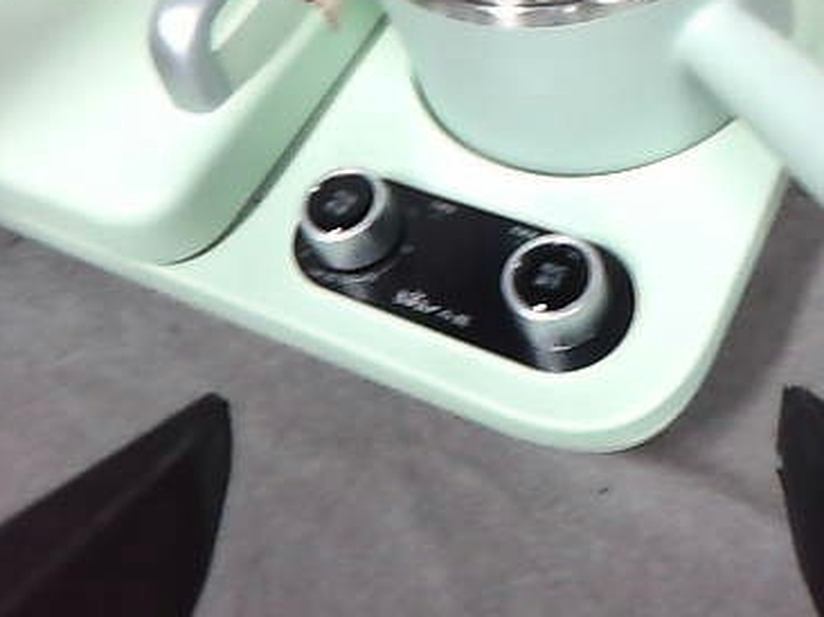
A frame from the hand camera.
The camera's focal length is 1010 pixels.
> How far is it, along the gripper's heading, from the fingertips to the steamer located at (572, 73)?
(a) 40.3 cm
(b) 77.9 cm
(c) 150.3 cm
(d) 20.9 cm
(d) 20.9 cm
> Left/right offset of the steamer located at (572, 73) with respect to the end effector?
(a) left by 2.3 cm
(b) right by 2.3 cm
(b) right by 2.3 cm
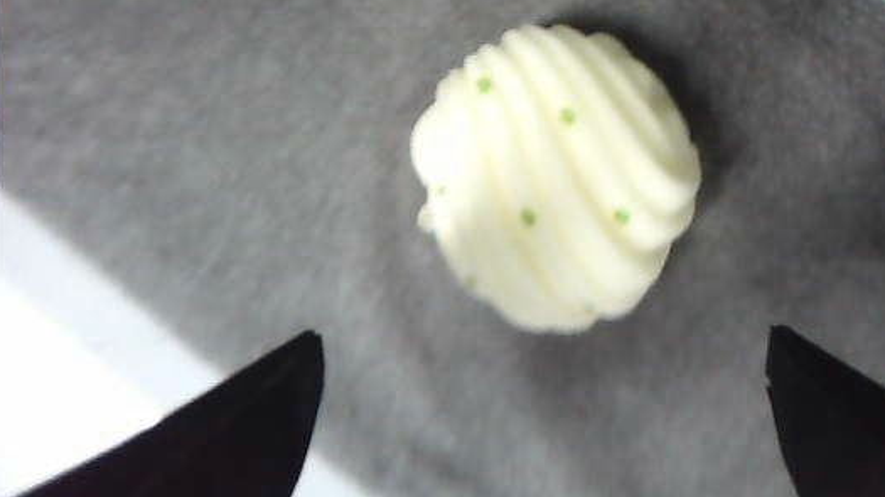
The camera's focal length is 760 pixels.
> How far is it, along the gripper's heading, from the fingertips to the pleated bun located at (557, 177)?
1.9 cm
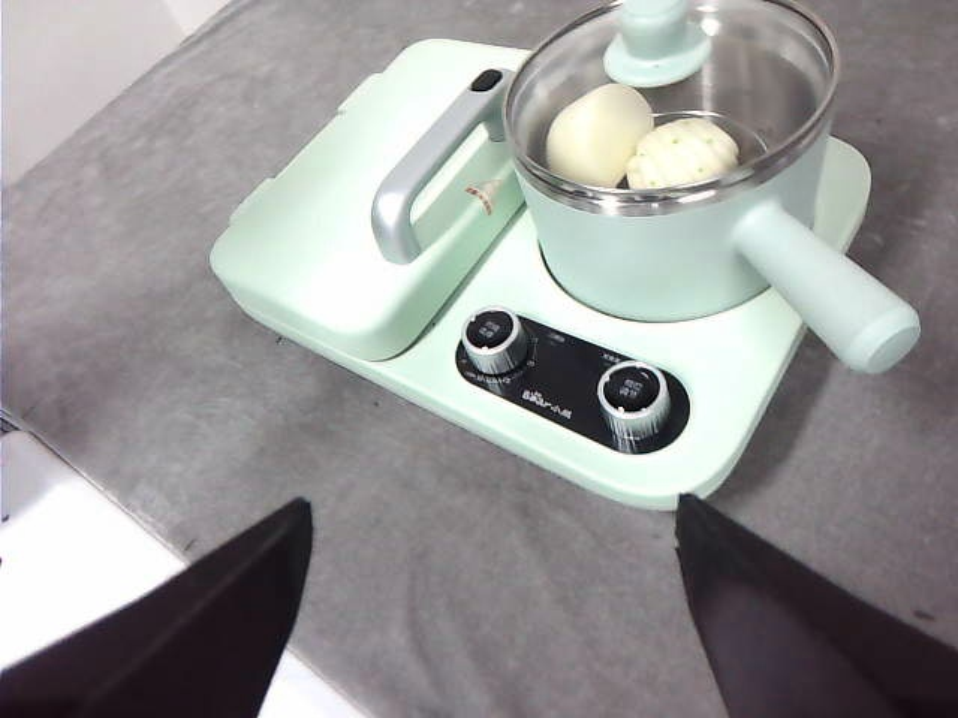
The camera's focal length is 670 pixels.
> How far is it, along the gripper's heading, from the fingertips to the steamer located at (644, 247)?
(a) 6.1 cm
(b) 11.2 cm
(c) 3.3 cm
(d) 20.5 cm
(d) 20.5 cm
